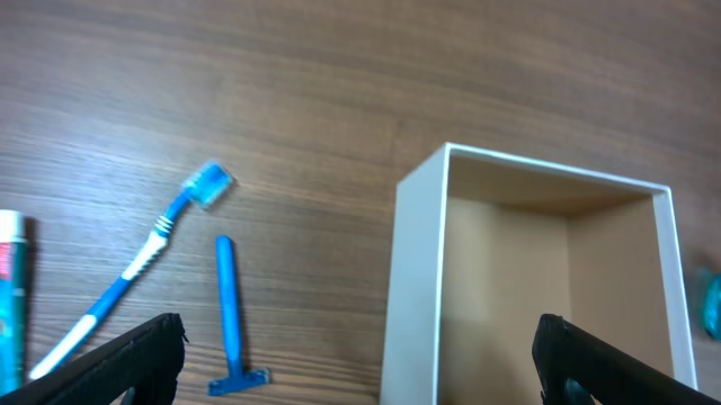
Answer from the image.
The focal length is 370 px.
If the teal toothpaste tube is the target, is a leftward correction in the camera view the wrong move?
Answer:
No
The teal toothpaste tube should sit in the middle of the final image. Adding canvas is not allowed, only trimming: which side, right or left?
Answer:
Right
